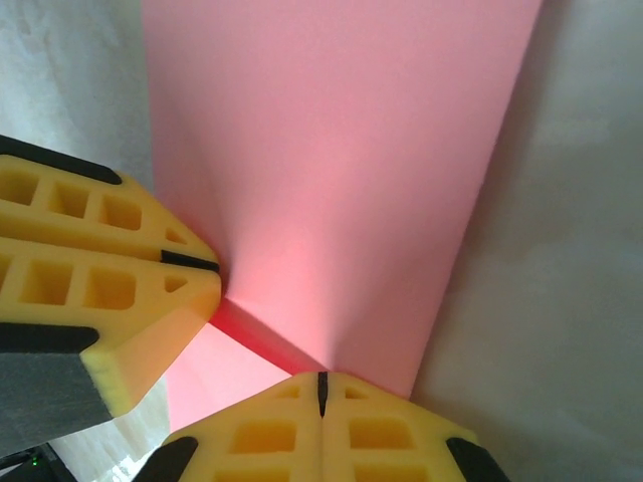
**Question:** How far does the camera sit from the paper at pixel (342, 171)?
**Answer:** 78 millimetres

**Question:** Let me know the depth of the spot at (62, 317).
**Answer:** 76 millimetres

**Question:** quick q: the spot at (88, 238) farther from cam than the spot at (508, 250)?
**Answer:** Yep

**Question:** What's the range from the camera to the spot at (70, 55)?
**Answer:** 137 millimetres

**Question:** Please tell me the depth of the spot at (406, 142) as seen from the camera.
**Answer:** 67 millimetres

